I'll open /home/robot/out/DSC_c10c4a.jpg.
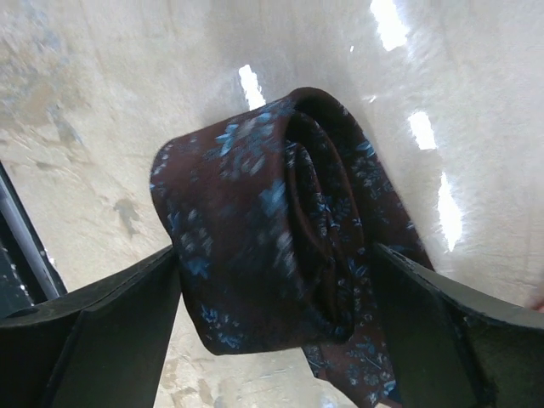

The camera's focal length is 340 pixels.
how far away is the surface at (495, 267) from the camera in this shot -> About 0.147 m.
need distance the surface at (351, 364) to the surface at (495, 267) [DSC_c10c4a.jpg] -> About 0.079 m.
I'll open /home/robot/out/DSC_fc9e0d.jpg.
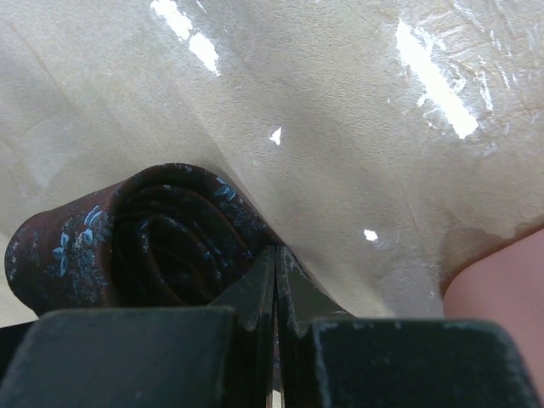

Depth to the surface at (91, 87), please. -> About 0.131 m.
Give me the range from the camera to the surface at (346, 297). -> About 0.158 m.
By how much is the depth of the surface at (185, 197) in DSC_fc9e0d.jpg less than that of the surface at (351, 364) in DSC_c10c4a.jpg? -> 0.028 m.
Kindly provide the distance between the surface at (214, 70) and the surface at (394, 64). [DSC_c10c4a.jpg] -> About 0.081 m.
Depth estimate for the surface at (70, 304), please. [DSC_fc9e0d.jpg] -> About 0.107 m.
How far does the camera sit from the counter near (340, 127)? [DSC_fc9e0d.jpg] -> About 0.122 m.
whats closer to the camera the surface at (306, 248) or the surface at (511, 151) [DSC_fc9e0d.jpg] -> The surface at (511, 151).
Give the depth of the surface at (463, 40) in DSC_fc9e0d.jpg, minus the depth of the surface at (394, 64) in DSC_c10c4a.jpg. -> -0.034 m.
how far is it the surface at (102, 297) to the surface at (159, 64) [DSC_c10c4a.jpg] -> About 0.121 m.
